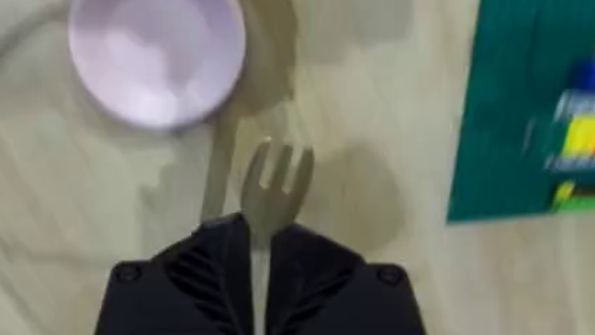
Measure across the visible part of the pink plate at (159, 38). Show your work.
True size ≈ 8.0 cm
Edges: (69, 42), (245, 42)
Size in pixels = 245 - 69 = 176 px
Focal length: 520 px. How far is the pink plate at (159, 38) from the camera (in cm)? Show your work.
Distance from the camera = focal length · true size / size in pixels = 520 · 8.0 / 176 = 23.6 cm
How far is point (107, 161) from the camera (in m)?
0.26
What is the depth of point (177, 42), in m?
0.24
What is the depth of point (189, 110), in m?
0.25
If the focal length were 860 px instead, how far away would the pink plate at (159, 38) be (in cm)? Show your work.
Distance from the camera = focal length · true size / size in pixels = 860 · 8.0 / 176 = 39.1 cm
